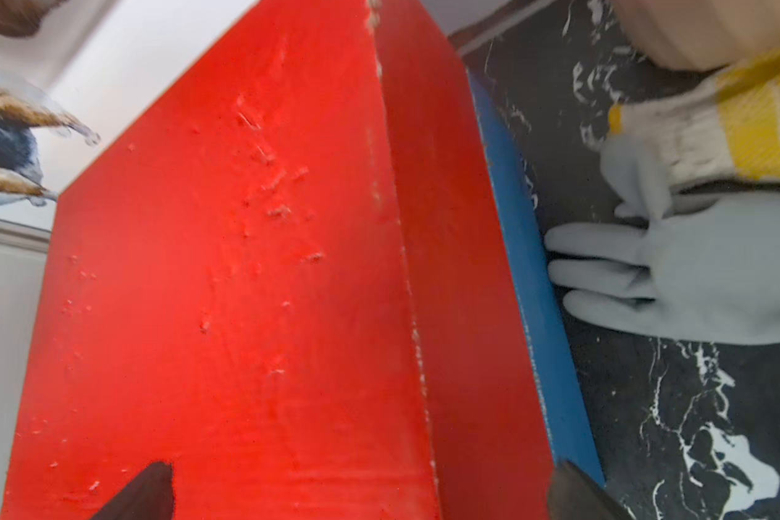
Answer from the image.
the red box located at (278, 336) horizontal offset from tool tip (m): left: 0.032
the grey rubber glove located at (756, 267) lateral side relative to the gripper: right
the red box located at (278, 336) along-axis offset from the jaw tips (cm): 5.8
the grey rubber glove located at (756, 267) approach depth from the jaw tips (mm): 140
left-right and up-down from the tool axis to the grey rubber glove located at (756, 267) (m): right: 0.217, then down: 0.025
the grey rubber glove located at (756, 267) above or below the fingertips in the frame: above
